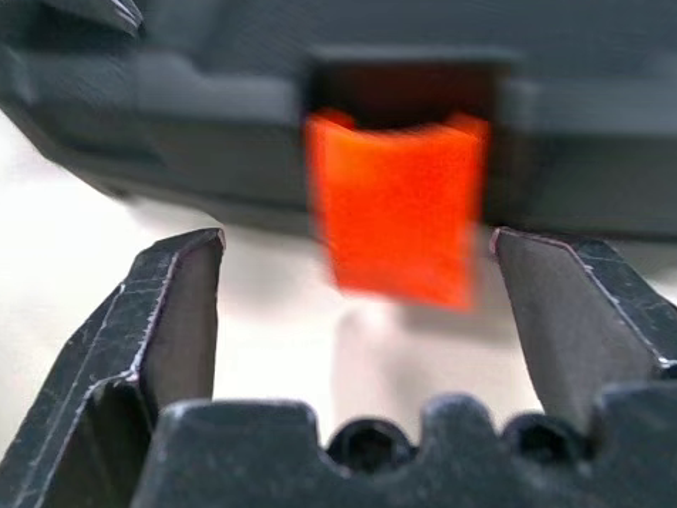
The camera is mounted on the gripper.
Point (132, 178) — depth? Use a full sentence.
Answer:
The depth of point (132, 178) is 14.1cm.
Compute the depth of point (296, 3) in camera coordinates. Use a full sentence.
Answer:
Point (296, 3) sits 11.7cm from the camera.
Under 4.4cm from the camera, point (384, 214)?
Answer:
No.
Is it the case that point (120, 98) lies farther from the camera than point (499, 144)?
Answer:
Yes.
Point (421, 155) — depth? Use a full sentence.
Answer:
From the viewpoint of this photo, point (421, 155) is 8.7cm away.
